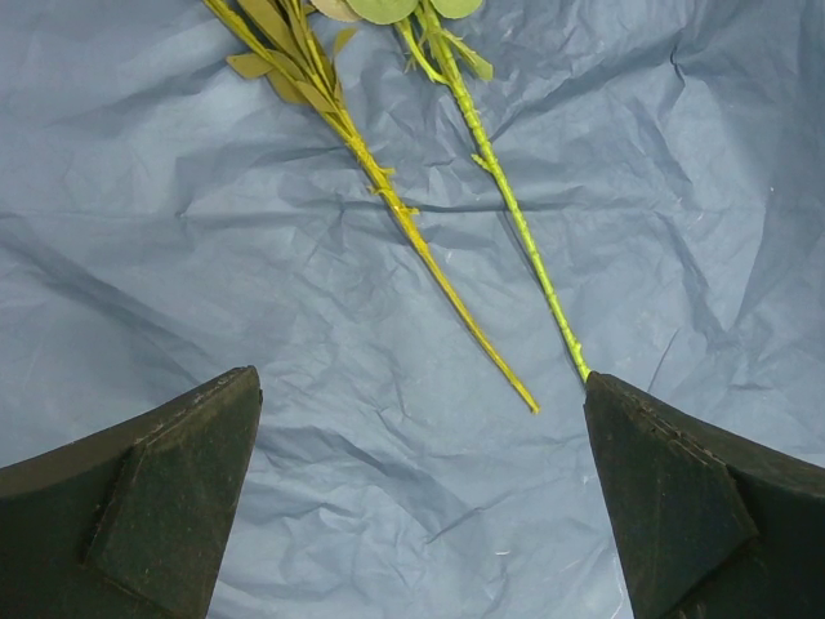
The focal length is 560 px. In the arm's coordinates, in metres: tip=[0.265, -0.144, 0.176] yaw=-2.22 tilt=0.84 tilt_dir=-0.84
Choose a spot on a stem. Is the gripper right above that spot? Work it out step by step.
Stem: at (440, 45)
Where the gripper would land: (363, 331)
Offset right in the image: about 0.037 m
Offset up in the image: about 0.146 m
Image right, in the arm's axes = (cos(yaw), sin(yaw)) = (cos(-2.22), sin(-2.22)) = (-0.605, -0.797)
Image up, in the arm's axes = (-sin(yaw), cos(yaw)) = (0.797, -0.605)
Move = offset right * image right + offset up * image up = 0.037 * (-0.605, -0.797) + 0.146 * (0.797, -0.605) = (0.094, -0.118) m
Target = tip + move = (0.265, -0.144) + (0.094, -0.118) = (0.359, -0.262) m
Distance to move = sqrt(0.094^2 + (-0.118)^2) = 0.151 m
Lined up (within 0.02 m)? 0.151 >= 0.02, so no
